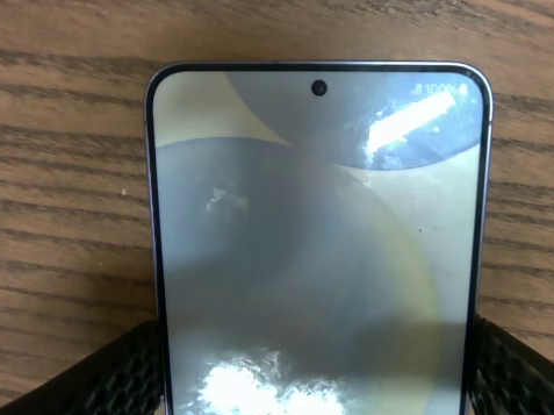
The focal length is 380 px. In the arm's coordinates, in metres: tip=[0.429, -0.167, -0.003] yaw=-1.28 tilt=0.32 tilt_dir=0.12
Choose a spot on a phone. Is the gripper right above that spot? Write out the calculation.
Phone: at (318, 233)
Spot straight below the gripper: (303, 343)
Error right in the picture ≈ 0.004 m
Error up in the picture ≈ 0.029 m
Picture right, in the arm's axes = (cos(yaw), sin(yaw)) = (cos(-1.28), sin(-1.28)) = (0.287, -0.958)
Picture up, in the arm's axes = (-sin(yaw), cos(yaw)) = (0.958, 0.287)
Move = error right · picture right + error up · picture up = 0.004 · (0.287, -0.958) + 0.029 · (0.958, 0.287) = (0.029, 0.004) m
New position = tip + move = (0.429, -0.167) + (0.029, 0.004) = (0.458, -0.163) m
Length of the move = √(0.029² + 0.004²) = 0.029 m
Lined up (within 0.02 m)? 0.029 ≥ 0.02, so no
